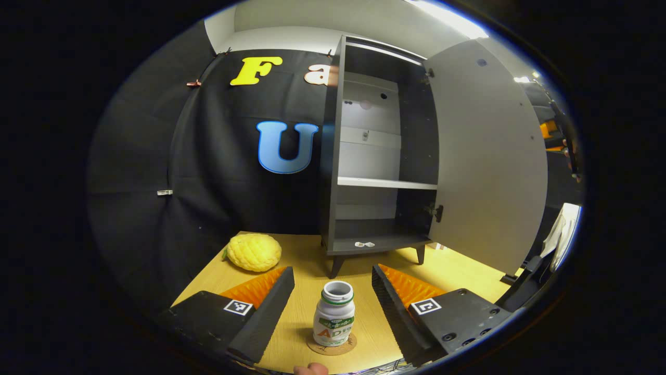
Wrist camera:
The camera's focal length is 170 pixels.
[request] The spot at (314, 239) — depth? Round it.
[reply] Approx. 0.74 metres
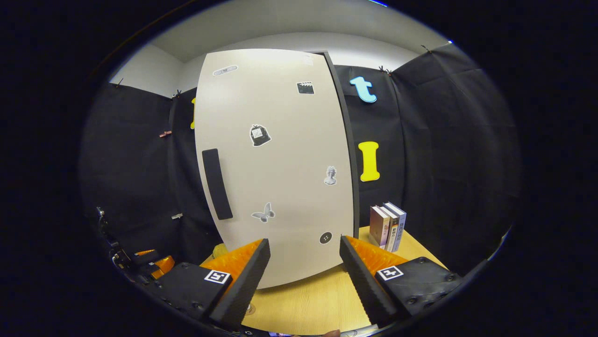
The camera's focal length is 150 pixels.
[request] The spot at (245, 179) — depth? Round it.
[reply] Approx. 0.27 metres
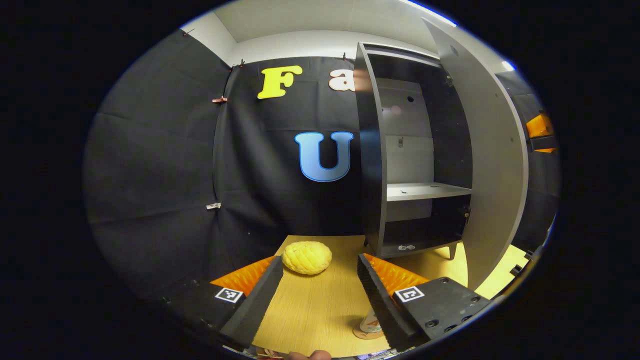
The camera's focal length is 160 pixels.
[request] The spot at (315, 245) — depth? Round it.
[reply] Approx. 0.53 metres
